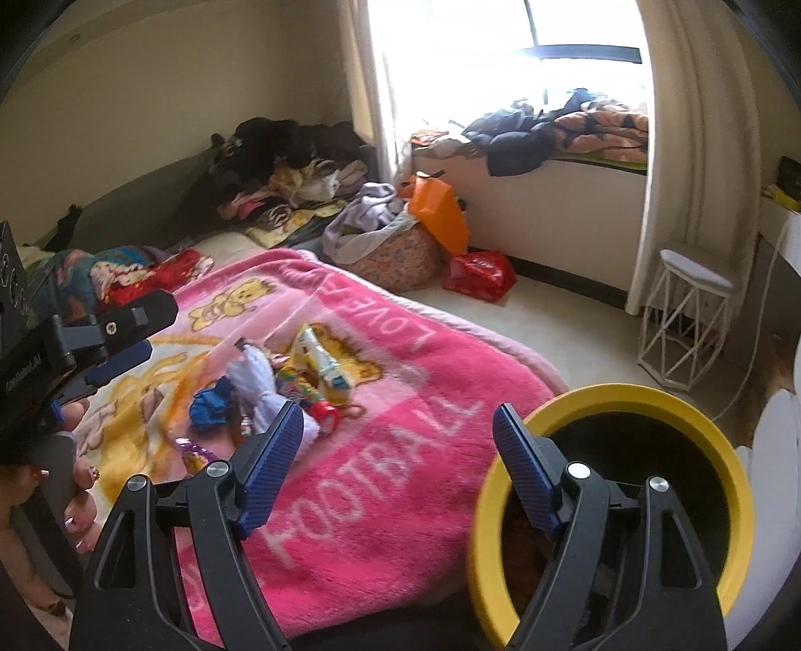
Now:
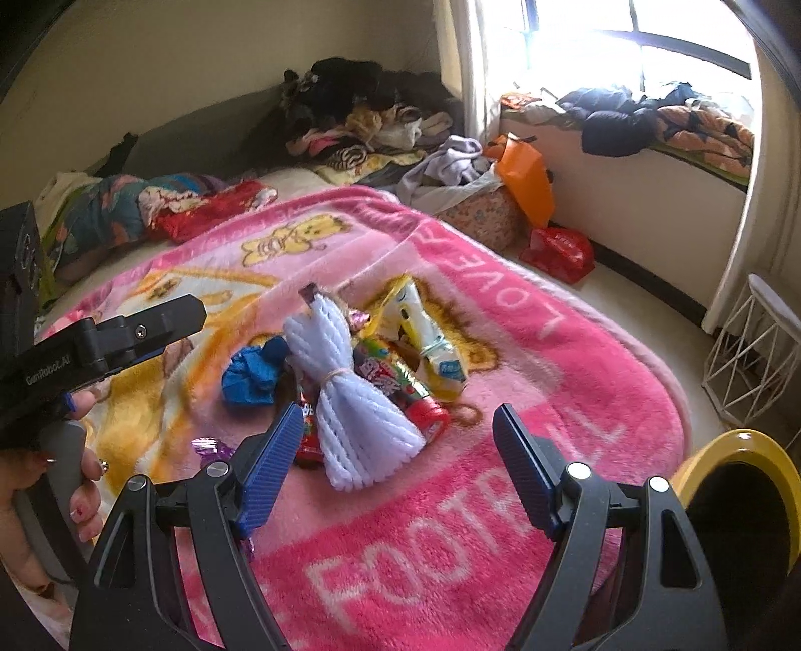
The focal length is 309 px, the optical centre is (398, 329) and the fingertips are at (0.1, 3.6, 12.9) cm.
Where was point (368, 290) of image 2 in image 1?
[286, 338]
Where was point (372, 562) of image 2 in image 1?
[296, 512]
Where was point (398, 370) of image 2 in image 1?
[302, 387]
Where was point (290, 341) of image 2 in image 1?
[231, 379]
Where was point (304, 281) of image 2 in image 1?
[238, 337]
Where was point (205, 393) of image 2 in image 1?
[178, 425]
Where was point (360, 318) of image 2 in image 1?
[281, 359]
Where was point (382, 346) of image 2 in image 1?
[292, 373]
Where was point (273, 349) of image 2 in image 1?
[221, 386]
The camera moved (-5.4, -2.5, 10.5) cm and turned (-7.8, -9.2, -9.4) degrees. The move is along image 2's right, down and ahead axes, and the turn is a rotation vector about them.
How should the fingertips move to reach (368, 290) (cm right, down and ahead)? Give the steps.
In image 1: (286, 338)
Lens distortion: too large to triangulate
Estimated depth ≈ 33.6 cm
Right of the camera = (x - centre x) · depth / focal length = (368 - 398) · 33.6 / 309 = -3.3 cm
Down from the camera = (y - centre y) · depth / focal length = (290 - 329) · 33.6 / 309 = -4.2 cm
From the fingertips = (right, down, depth) - fingertips = (-3.3, -4.2, 33.6) - (0.1, 3.6, 12.9) = (-3.4, -7.8, 20.7) cm
Between the fingers? no
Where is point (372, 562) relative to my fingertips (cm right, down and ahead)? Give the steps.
In image 1: (296, 512)
Lens distortion: too large to triangulate
Estimated depth ≈ 13.7 cm
Right of the camera ≈ -1.5 cm
Down from the camera ≈ 13.2 cm
From the fingertips = (right, down, depth) - fingertips = (-1.5, 13.2, 13.7) - (0.1, 3.6, 12.9) = (-1.6, 9.6, 0.8) cm
Between the fingers? no
